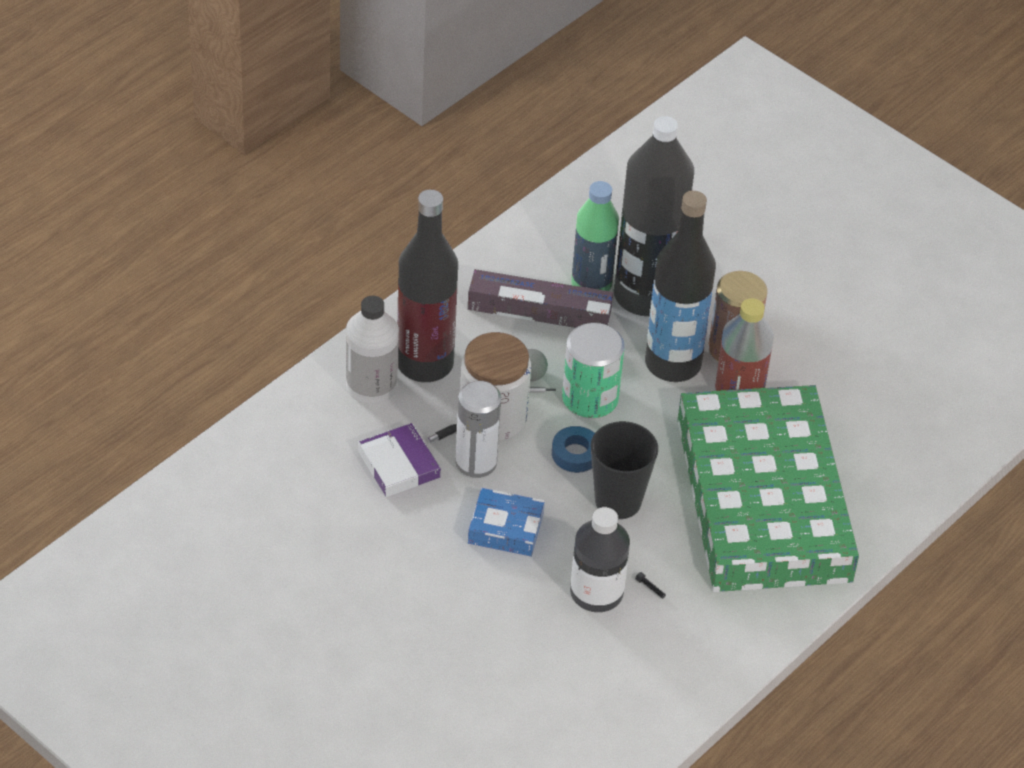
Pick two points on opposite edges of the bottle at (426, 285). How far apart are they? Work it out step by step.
Actual span ≈ 7.5 cm
Edges: (398, 285), (457, 287)
Apparent span = √((457 − 398)² + (287 − 285)²) = 59 px
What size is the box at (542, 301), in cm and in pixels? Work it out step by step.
Actual span ≈ 19.0 cm
Edges: (469, 289), (610, 312)
Apparent span = √((610 − 469)² + (312 − 289)²) = 143 px
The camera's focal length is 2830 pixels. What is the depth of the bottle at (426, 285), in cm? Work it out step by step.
Depth = focal length × actual span ÷ apparent span = 2830 × 7.5 ÷ 59 = 359.7 cm
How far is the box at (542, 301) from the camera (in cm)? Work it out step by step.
Depth = focal length × actual span ÷ apparent span = 2830 × 19.0 ÷ 143 = 376.0 cm
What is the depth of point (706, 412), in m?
3.607
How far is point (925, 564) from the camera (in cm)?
455.3
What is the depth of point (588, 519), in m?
3.553
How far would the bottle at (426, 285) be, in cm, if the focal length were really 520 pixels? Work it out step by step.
Depth = focal length × actual span ÷ apparent span = 520 × 7.5 ÷ 59 = 66.1 cm
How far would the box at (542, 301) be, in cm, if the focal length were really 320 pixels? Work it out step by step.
Depth = focal length × actual span ÷ apparent span = 320 × 19.0 ÷ 143 = 42.5 cm
